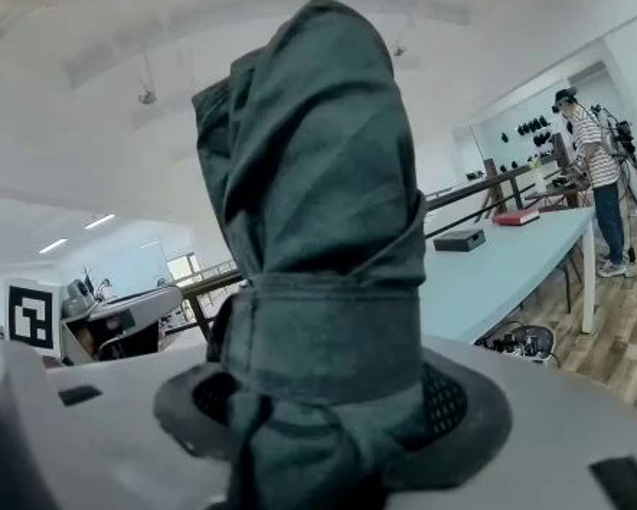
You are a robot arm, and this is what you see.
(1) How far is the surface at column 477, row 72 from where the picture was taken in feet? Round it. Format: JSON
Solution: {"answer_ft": 7}
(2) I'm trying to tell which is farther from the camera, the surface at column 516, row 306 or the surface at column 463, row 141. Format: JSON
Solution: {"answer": "surface at column 463, row 141"}
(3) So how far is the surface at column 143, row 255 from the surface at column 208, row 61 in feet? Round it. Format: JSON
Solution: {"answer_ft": 15}
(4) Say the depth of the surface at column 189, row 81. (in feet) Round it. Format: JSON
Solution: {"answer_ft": 7}
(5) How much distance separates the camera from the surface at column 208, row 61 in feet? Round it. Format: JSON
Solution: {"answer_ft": 6}
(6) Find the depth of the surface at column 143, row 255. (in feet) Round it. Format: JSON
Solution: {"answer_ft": 15}
